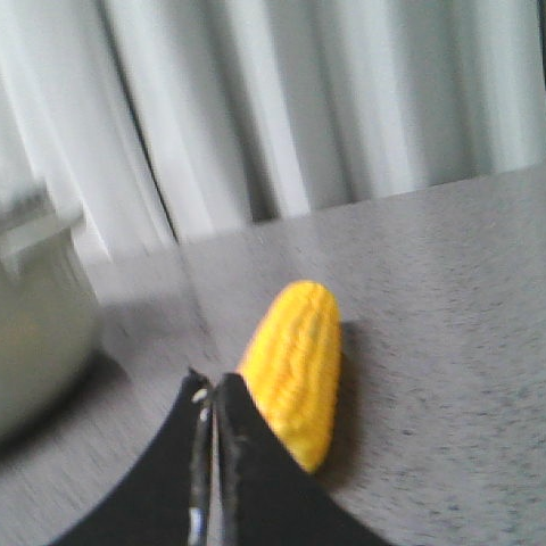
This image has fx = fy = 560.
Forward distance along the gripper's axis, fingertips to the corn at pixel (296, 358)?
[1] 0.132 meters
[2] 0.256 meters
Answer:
[1] 0.132 meters
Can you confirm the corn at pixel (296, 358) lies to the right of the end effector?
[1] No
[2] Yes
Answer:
[2] Yes
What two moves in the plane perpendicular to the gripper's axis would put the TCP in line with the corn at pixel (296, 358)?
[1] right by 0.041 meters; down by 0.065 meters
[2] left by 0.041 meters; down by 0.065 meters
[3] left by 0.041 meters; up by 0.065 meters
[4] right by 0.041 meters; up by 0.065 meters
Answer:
[1] right by 0.041 meters; down by 0.065 meters
